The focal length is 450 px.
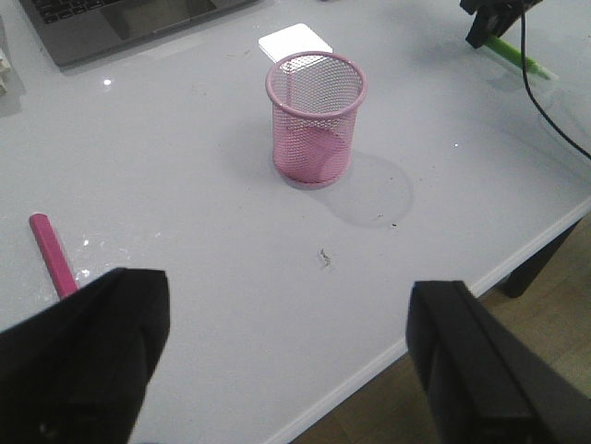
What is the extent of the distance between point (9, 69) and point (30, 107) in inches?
2.25

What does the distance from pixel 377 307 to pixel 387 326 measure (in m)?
0.017

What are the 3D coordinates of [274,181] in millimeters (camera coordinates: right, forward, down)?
(-22, 459, -20)

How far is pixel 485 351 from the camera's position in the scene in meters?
0.083

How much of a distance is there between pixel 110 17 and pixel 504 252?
1.832 feet

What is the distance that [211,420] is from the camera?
12.99 inches

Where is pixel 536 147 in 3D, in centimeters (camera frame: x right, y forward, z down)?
(25.9, 49.1, -5.8)

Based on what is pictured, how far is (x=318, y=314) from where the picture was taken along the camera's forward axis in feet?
1.239

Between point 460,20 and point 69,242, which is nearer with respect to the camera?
point 69,242

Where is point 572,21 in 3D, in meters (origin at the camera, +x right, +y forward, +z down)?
(0.382, 0.629, -0.248)

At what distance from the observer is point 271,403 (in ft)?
1.106

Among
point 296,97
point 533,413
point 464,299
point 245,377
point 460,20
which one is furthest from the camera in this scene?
point 460,20

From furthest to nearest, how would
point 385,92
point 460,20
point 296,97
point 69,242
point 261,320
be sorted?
1. point 460,20
2. point 385,92
3. point 296,97
4. point 69,242
5. point 261,320

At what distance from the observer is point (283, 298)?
15.18 inches

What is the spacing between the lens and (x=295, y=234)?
423 millimetres

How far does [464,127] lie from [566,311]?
0.919 meters

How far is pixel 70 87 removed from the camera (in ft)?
1.765

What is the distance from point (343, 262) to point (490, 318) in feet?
1.035

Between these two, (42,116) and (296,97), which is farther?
(42,116)

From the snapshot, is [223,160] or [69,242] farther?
[223,160]

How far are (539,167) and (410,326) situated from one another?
43.4 centimetres

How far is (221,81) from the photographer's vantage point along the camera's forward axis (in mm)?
547

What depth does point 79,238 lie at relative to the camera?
418 mm
